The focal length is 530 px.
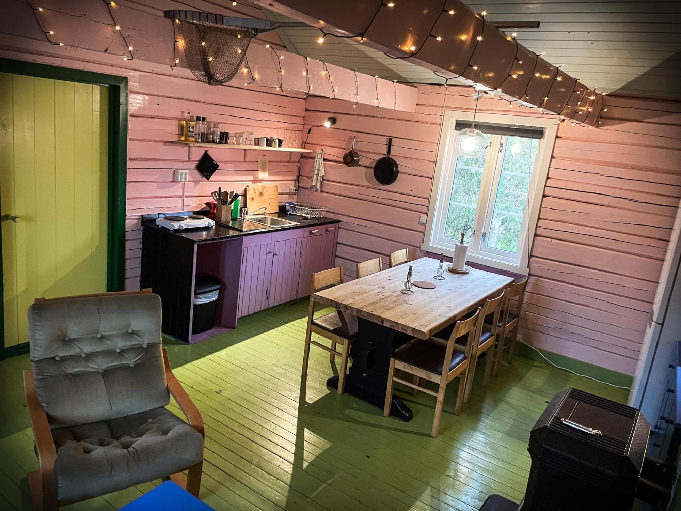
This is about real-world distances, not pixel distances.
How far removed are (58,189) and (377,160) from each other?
3.08 m

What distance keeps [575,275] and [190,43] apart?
12.1ft

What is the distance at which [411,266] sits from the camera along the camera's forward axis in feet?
14.1

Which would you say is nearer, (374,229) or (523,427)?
(523,427)

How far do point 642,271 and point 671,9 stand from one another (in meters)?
2.18

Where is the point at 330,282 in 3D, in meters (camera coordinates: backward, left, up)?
(-4.07, 0.08, -0.21)

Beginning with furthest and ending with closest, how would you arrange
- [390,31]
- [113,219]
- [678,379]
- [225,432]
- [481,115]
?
[481,115], [113,219], [225,432], [678,379], [390,31]

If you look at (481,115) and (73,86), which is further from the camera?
(481,115)

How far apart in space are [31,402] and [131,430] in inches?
18.4

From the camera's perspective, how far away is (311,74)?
4.32 metres

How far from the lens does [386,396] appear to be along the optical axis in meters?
3.66

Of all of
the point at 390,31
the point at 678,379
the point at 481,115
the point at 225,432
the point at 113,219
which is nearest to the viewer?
the point at 390,31

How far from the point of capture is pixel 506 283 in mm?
4469

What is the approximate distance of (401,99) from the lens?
518 centimetres

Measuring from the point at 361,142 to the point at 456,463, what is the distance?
3.57m

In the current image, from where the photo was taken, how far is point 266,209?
5.70 meters

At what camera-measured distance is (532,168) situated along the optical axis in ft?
15.9

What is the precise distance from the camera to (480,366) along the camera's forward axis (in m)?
4.79

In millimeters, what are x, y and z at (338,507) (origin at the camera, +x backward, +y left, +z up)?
(-2721, 8, -1298)

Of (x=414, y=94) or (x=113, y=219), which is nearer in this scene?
(x=113, y=219)

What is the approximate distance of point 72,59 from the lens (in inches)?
146

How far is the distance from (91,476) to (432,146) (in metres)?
4.21

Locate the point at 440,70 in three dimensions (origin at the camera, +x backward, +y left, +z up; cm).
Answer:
(-242, -46, 85)
